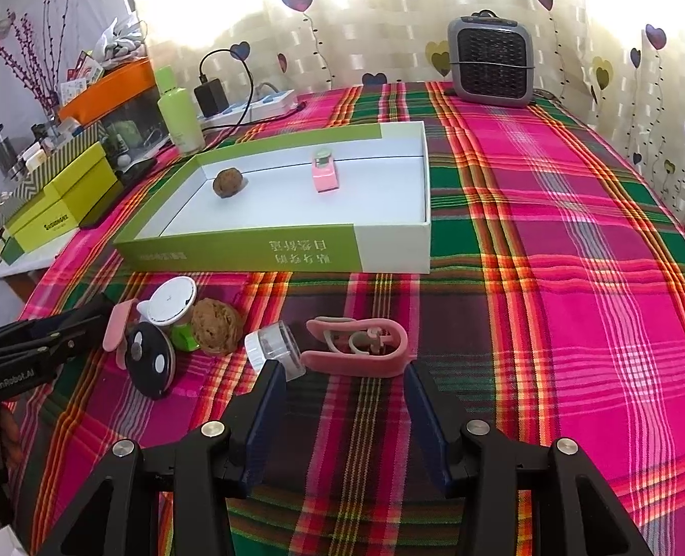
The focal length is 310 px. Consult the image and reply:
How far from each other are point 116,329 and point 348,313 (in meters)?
0.148

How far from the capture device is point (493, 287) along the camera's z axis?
0.511 ft

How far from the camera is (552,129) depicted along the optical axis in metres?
0.288

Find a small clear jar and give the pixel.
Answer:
(276, 350)

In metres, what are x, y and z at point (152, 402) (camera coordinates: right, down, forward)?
(-0.108, 0.070, 0.145)

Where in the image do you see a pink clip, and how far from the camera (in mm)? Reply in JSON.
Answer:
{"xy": [360, 348], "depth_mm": 137}

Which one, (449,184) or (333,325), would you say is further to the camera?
(449,184)

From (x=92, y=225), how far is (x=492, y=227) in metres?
0.484

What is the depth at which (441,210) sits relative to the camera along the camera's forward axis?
20.6 centimetres

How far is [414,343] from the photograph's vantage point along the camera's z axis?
0.475 feet

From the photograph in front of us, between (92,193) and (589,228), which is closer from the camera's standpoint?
(589,228)

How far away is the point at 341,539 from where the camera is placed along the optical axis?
3.50 inches

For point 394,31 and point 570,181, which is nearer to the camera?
point 570,181

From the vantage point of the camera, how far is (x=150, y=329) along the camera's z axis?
0.499 ft

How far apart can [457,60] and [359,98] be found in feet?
0.564

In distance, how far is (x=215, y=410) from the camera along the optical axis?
0.137m

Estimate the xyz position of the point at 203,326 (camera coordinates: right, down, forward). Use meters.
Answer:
(-0.069, 0.024, 0.142)

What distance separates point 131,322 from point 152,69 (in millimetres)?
625

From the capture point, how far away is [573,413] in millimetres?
100
